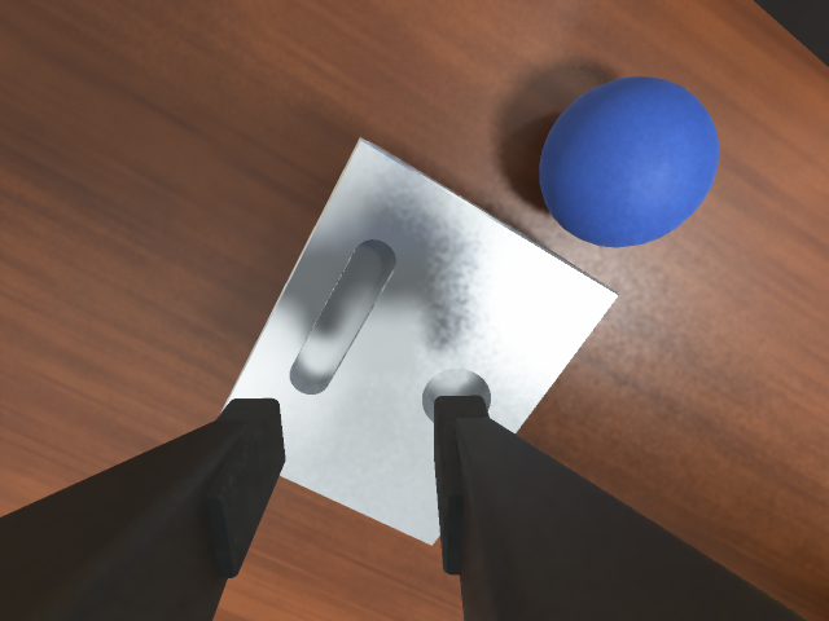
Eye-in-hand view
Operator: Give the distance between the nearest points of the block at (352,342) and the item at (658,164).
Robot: Approximately 0.7 cm.
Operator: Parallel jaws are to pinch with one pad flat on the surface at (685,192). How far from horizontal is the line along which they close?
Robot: Approximately 65 degrees.
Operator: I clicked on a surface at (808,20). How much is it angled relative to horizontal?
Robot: Approximately 90 degrees.
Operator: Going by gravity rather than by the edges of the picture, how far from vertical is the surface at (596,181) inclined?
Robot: Approximately 53 degrees.
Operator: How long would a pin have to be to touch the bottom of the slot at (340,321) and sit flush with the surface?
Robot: Approximately 0.6 cm.
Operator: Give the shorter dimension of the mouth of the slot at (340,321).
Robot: Approximately 1.0 cm.
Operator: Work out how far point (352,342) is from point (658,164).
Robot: Approximately 7.9 cm.
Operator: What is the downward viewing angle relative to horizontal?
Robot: Approximately 72 degrees.
